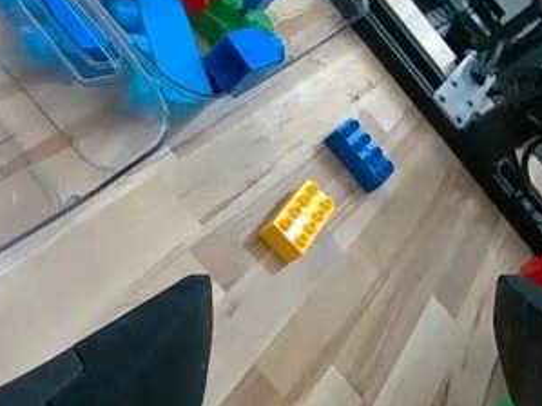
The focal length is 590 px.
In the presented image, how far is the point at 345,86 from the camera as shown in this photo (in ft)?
1.943

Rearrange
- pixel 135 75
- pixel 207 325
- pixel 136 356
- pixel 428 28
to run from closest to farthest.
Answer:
pixel 136 356 < pixel 207 325 < pixel 135 75 < pixel 428 28

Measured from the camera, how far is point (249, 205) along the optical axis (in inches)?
17.19

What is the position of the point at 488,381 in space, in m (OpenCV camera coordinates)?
(0.192, 0.157, 0.503)

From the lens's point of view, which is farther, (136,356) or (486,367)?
(486,367)

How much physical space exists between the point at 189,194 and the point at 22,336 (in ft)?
0.478

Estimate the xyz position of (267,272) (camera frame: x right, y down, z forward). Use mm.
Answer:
(-2, 49, 417)

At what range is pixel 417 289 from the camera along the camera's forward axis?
50.6 cm

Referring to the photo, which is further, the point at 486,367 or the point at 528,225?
the point at 528,225

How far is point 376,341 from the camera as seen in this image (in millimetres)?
448

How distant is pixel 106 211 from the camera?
1.195 feet

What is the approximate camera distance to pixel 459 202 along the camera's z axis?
61.8 centimetres

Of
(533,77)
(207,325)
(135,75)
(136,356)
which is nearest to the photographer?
(136,356)

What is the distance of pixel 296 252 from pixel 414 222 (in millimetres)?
177

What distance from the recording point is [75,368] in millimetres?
70

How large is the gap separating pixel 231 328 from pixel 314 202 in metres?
0.125

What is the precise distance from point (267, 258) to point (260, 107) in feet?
0.463

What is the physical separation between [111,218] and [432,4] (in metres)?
2.538

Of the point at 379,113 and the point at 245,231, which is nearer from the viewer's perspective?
the point at 245,231

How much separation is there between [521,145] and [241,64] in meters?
0.387

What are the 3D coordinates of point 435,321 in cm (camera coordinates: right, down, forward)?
(14.4, 10.3, 50.1)

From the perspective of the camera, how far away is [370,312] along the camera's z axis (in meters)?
0.459

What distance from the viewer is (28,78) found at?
0.376m
